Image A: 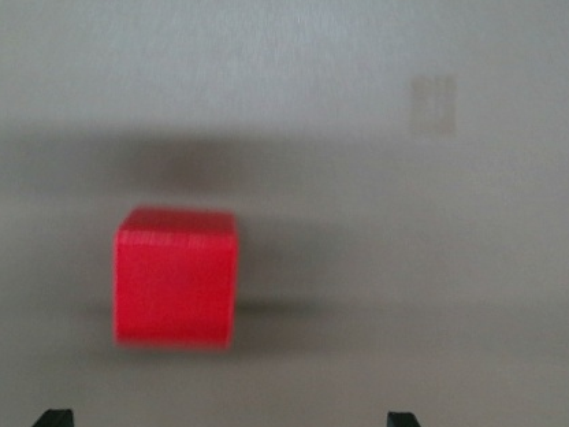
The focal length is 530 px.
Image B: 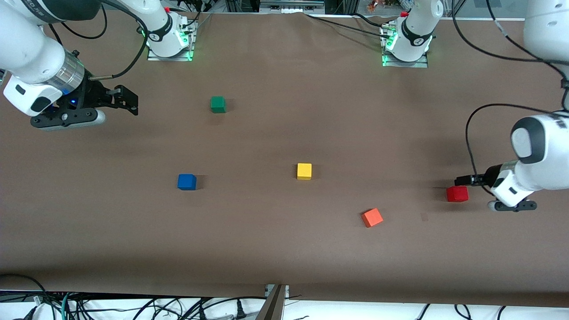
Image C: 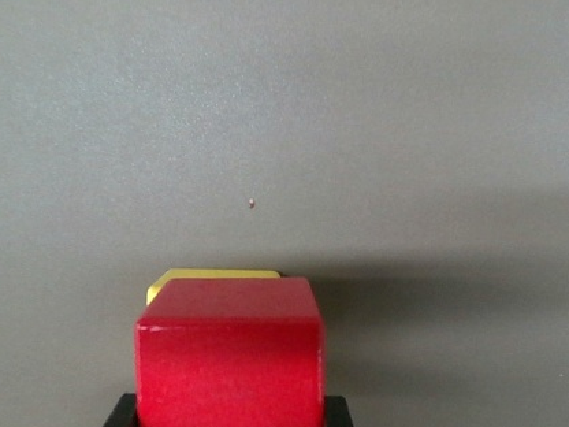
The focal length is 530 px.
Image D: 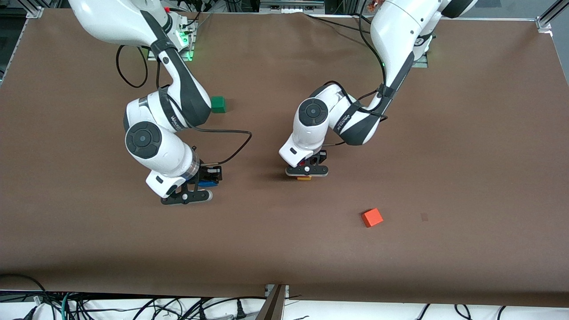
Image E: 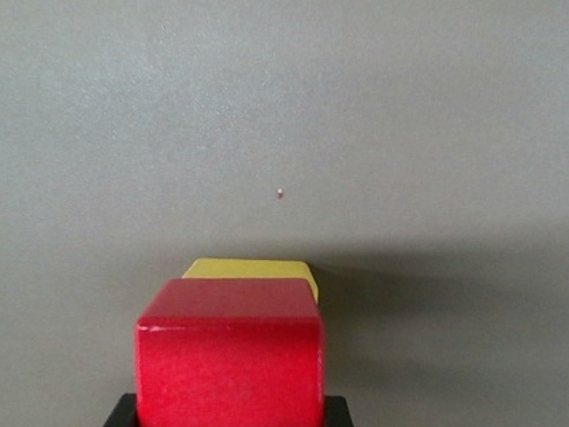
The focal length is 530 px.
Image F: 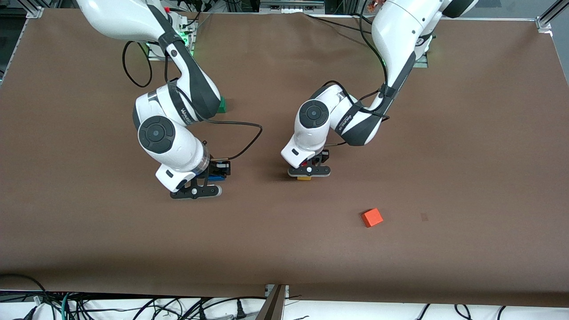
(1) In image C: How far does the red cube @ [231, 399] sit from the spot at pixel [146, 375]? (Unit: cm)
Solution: 2.3 centimetres
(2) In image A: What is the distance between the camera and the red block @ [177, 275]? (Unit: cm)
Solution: 20.4 centimetres from the camera.
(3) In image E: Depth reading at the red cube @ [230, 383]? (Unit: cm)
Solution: 13.5 centimetres or so.
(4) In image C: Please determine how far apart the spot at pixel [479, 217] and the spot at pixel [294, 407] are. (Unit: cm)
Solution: approx 13.9 centimetres
